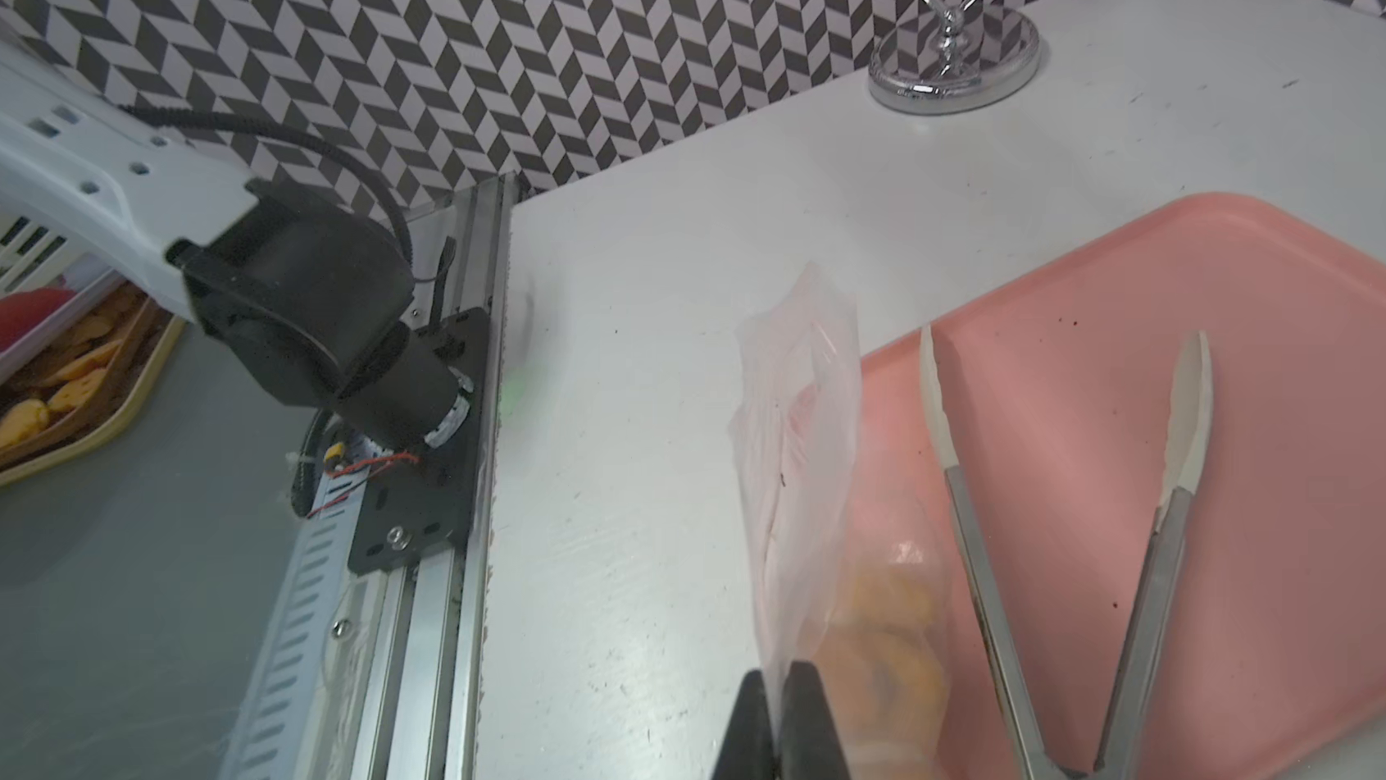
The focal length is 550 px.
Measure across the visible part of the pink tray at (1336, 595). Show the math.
Physical size: about 24.6 cm
Edge pixels: (1118, 230), (1361, 721)
Apparent size = sqrt((1361 - 1118)^2 + (721 - 230)^2) = 548 px
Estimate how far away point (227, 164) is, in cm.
26.6
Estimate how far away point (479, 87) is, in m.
0.51
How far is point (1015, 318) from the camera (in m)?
0.32
